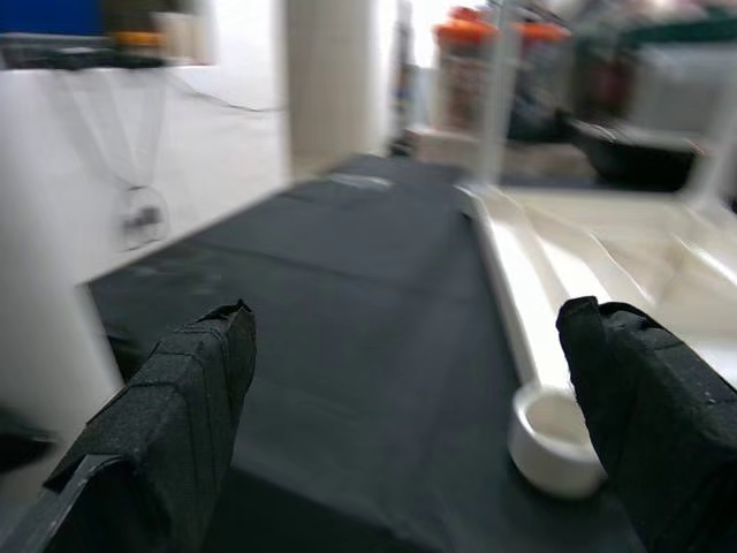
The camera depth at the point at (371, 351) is 41.0cm.
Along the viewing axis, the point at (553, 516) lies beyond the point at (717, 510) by 20.5cm.
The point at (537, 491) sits 28.3cm from the camera.
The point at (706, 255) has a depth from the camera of 53.0cm.
